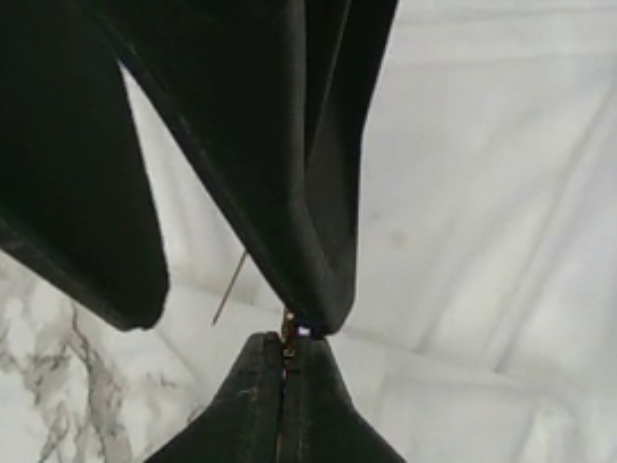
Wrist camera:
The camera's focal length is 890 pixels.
Question: Compute the depth of the brooch near (289,339) in camera coordinates. Measure in m. A rough figure will do.
Answer: 0.14 m

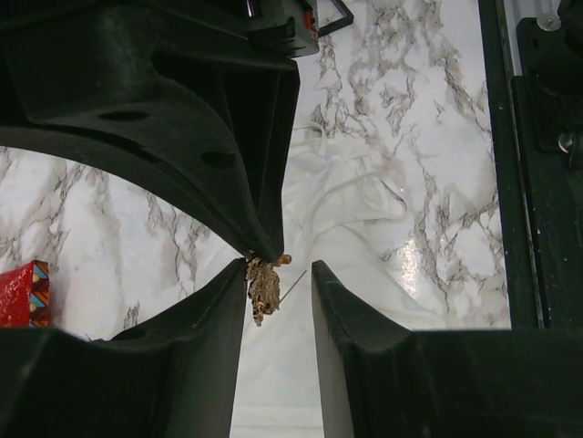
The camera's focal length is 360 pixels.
Question: Compute the depth of the brooch near (263,285) in camera coordinates. Measure in m. A rough figure will do.
Answer: 0.15 m

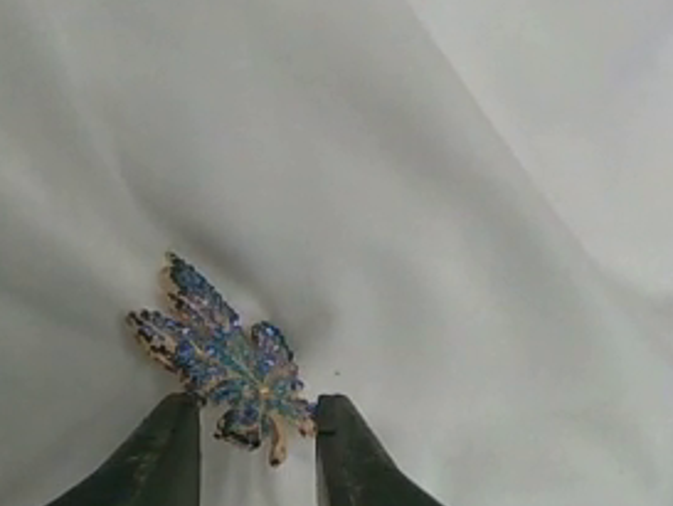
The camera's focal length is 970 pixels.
Question: Compute the depth of the brooch near (223,361) in camera coordinates. Measure in m. A rough figure will do.
Answer: 0.17 m

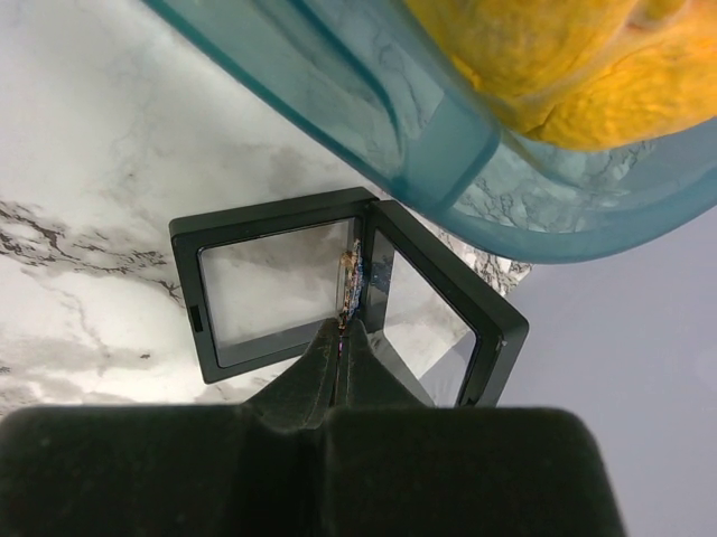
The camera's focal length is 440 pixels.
Question: Compute the depth of the open black frame box near (273,215) in camera coordinates. Measure in m. A rough figure will do.
Answer: 0.14 m

